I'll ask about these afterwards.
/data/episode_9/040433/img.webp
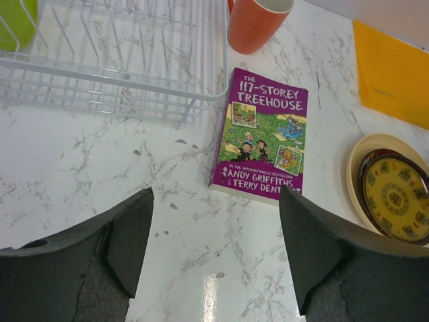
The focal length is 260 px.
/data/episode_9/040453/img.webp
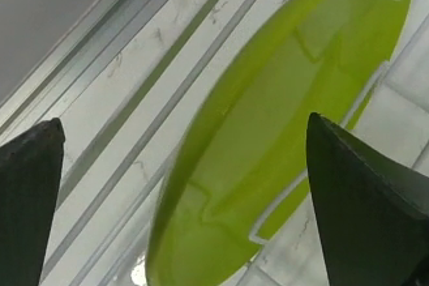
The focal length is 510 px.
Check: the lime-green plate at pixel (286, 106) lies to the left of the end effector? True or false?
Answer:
false
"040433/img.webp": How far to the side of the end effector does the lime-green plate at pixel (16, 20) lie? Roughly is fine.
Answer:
I'd say 24 cm to the left.
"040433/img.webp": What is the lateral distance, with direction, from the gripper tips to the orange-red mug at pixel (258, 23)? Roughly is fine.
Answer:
Roughly 6 cm to the right for the orange-red mug at pixel (258, 23).
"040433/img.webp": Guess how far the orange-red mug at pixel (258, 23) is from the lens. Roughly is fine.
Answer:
The depth is 39 cm.
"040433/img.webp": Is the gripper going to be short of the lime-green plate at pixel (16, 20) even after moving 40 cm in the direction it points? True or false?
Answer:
false
